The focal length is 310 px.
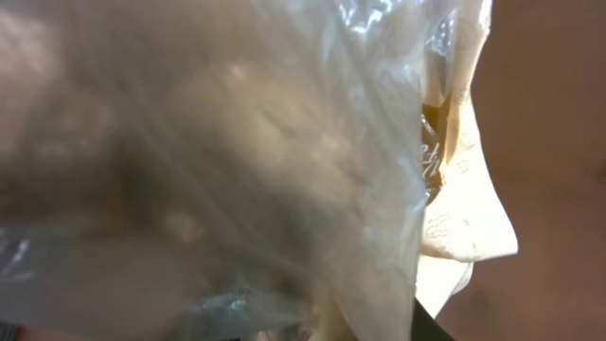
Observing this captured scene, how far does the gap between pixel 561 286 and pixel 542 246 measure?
91mm

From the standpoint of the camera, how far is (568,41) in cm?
53.7

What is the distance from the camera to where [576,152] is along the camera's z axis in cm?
75.9

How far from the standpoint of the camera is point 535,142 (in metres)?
0.753

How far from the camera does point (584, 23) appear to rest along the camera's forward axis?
1.655 ft

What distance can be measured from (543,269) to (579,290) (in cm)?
10.6

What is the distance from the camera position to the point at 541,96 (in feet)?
2.141

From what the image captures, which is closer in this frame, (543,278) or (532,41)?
(532,41)

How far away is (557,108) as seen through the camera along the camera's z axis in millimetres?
668

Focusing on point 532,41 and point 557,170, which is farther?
point 557,170

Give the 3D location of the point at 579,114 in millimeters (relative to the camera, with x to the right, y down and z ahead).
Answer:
(605, -126, 669)

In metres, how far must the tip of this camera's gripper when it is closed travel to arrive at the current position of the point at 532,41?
0.672

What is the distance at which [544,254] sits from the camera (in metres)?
0.703

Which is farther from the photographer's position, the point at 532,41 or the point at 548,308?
the point at 548,308

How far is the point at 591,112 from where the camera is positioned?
657mm

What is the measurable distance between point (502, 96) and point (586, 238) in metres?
0.434

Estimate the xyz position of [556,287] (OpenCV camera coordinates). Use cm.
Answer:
(56.5, 26.0, 68.1)

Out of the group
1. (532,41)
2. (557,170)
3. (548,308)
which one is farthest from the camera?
(557,170)

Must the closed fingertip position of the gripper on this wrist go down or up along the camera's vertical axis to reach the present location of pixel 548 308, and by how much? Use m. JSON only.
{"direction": "down", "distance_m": 0.259}

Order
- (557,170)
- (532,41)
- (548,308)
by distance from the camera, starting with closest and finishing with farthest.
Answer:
(532,41)
(548,308)
(557,170)

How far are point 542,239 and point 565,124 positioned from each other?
27.1 centimetres

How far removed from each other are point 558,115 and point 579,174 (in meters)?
0.228

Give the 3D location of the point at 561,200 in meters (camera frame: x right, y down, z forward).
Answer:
(0.653, 0.074, 0.772)

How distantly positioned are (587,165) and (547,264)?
305mm

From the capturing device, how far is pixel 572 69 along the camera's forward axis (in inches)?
22.95

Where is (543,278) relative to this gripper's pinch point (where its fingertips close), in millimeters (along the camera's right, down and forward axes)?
(534, 206, 583)
